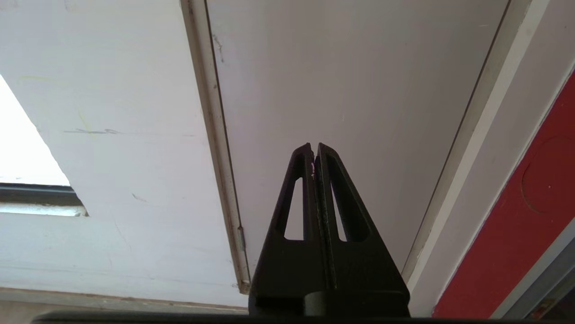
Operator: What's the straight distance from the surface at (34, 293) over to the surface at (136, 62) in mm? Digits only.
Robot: 1194
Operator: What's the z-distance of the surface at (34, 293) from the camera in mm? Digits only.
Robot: 1183
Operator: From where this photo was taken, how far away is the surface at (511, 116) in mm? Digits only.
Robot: 549
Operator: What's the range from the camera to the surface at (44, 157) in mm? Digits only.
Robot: 842
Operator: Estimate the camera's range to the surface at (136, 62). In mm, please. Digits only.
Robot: 559
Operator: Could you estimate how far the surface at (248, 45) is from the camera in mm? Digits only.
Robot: 550
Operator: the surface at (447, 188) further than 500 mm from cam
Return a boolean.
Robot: True
